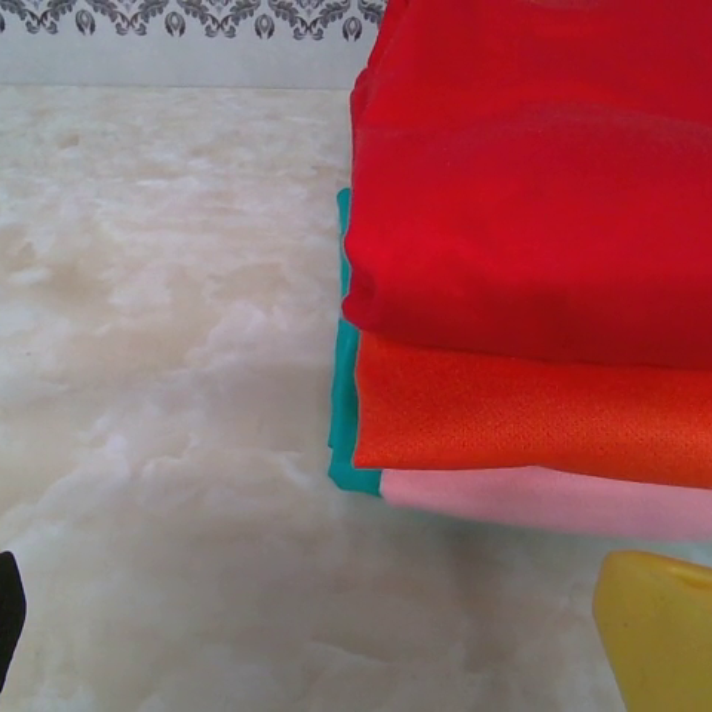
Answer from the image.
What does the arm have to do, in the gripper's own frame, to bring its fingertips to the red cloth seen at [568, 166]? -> Right: 6.6 cm, then up: 5.3 cm, then forward: 8.5 cm
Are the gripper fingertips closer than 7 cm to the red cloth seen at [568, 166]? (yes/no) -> No
